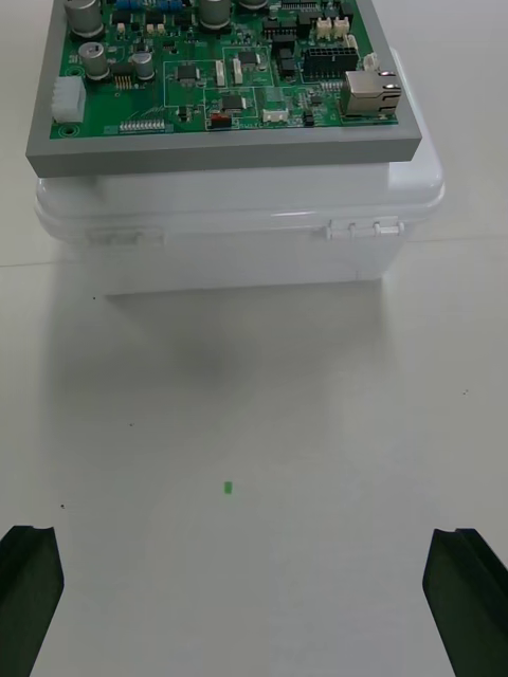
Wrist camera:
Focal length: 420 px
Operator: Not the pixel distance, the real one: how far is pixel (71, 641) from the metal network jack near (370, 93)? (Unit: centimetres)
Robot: 34.6
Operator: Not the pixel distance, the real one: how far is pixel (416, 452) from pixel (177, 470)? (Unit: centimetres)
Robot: 17.2
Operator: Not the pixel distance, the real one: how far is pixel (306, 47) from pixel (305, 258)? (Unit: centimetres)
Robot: 12.8
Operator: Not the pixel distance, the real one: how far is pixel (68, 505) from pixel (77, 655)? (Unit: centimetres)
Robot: 8.6
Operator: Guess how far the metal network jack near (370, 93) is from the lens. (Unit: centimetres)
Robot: 19.8
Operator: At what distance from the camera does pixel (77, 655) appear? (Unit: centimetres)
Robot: 24.5
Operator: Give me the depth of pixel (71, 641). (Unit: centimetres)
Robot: 24.7
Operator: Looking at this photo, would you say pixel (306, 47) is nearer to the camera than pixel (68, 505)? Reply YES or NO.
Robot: YES
